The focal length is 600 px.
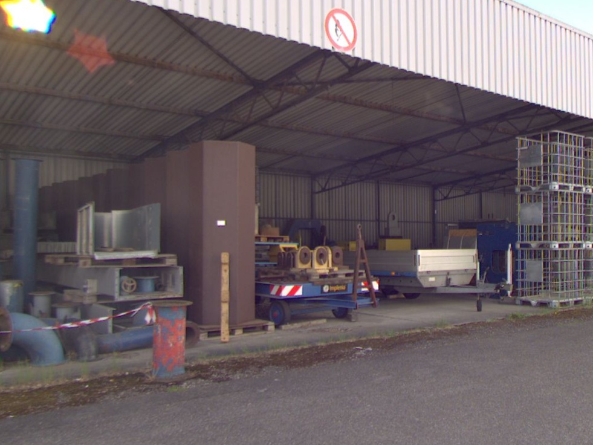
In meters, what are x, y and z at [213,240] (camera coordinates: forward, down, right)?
(8.57, 0.24, -1.14)

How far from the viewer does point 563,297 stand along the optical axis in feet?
38.6

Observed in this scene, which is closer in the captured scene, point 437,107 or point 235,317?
point 235,317

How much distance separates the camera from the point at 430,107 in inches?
686

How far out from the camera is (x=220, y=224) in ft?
28.2

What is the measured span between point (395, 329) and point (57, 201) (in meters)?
9.90

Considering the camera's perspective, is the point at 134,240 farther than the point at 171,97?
No

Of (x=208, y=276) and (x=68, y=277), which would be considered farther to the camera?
(x=68, y=277)

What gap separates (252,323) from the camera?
28.8 ft

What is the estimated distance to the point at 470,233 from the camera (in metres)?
15.9

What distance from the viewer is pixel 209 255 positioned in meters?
8.58

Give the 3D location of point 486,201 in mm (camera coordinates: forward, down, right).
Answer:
(32286, -1125, 10545)

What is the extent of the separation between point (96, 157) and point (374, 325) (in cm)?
1448

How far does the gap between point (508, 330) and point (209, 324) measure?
4459 millimetres

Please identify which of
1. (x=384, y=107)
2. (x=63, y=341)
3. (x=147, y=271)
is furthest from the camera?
(x=384, y=107)

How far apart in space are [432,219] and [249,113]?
15.2 meters

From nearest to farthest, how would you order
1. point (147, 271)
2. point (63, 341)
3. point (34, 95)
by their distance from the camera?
point (63, 341) < point (147, 271) < point (34, 95)

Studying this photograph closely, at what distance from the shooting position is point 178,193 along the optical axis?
31.2ft

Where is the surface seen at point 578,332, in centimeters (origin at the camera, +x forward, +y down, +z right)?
(860, 159, 425)

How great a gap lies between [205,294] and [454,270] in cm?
560

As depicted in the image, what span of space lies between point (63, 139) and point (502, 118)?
13171mm

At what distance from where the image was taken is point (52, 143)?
19.5 meters

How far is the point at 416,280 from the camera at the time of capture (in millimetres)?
11713
